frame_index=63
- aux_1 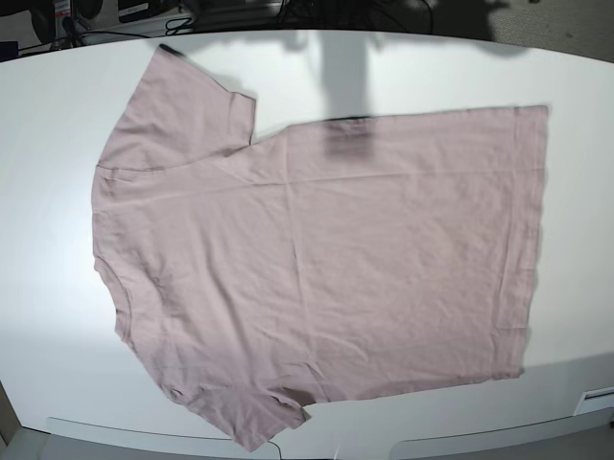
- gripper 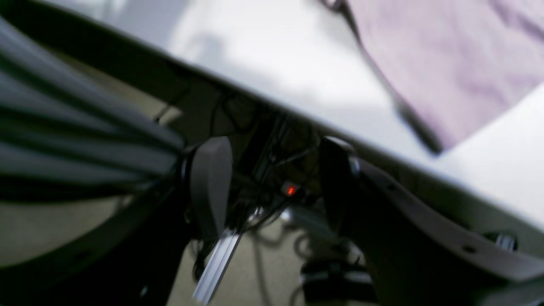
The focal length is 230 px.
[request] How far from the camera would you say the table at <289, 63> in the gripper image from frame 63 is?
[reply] 183 millimetres.
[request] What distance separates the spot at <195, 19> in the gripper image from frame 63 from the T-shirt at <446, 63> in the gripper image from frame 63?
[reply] 203 millimetres.
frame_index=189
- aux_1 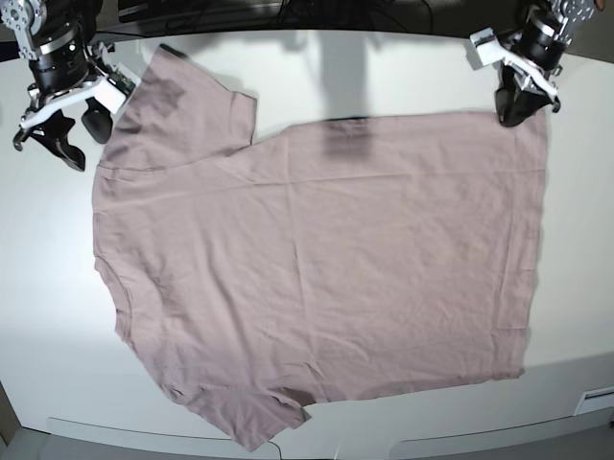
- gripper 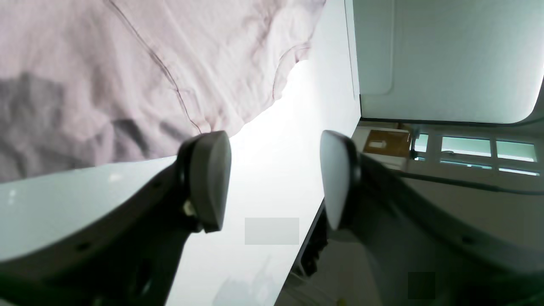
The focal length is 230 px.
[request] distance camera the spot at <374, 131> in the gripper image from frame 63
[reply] 177 millimetres.
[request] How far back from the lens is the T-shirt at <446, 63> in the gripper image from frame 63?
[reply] 178 millimetres.
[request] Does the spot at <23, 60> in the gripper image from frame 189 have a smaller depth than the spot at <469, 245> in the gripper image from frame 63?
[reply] No.
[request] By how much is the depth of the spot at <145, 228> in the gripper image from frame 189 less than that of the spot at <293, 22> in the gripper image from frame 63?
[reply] 119 millimetres.
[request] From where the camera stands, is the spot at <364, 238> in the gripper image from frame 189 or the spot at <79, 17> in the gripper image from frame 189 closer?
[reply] The spot at <364, 238> in the gripper image from frame 189.
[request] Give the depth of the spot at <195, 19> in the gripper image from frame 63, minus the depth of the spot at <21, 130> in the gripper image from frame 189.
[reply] 45 millimetres.
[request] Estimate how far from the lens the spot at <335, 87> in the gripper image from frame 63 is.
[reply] 180 millimetres.
